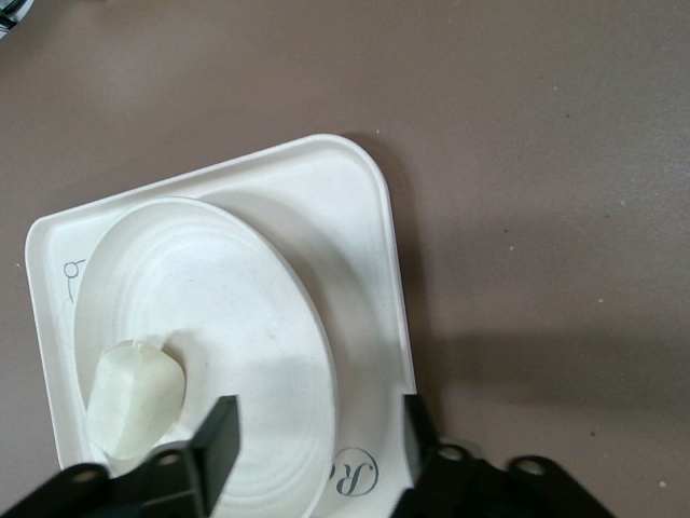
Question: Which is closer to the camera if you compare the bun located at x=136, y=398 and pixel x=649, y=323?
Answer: That would be pixel x=649, y=323.

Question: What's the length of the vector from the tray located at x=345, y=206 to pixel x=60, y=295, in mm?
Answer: Roughly 270 millimeters in a straight line.

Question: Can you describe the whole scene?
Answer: A white tray with rounded corners rests on a plain brownish surface dotted with small specks, and a round white dish holding a smooth, off-white lump lies on it. Two black gripper fingers come in from the bottom, and shadows fall across the tray and the surface to its right.

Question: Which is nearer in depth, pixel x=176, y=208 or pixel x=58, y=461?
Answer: Pixel x=176, y=208 sits closer.

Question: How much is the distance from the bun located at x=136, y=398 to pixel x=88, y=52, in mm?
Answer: Somewhere around 237 millimeters.

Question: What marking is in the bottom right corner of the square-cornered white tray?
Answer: It has dark, curly lettering inside a thin circle.

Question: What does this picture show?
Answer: A pale, rounded lump sits on a white round plate on a white tray, with black gripper fingers reaching in from the bottom edge.

